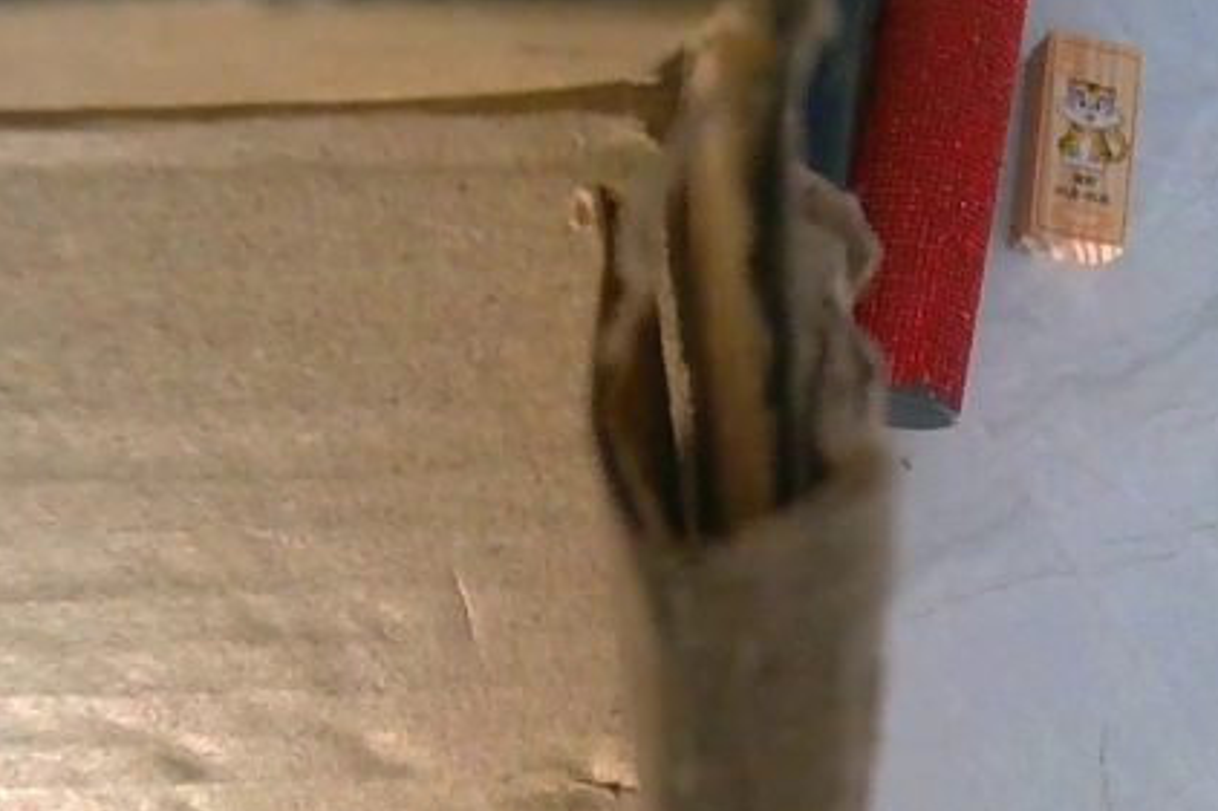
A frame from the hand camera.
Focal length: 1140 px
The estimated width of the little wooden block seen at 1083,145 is 1.2 inches.
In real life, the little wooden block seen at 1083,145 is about 2.5 inches long.
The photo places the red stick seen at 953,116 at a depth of 11.2 inches.
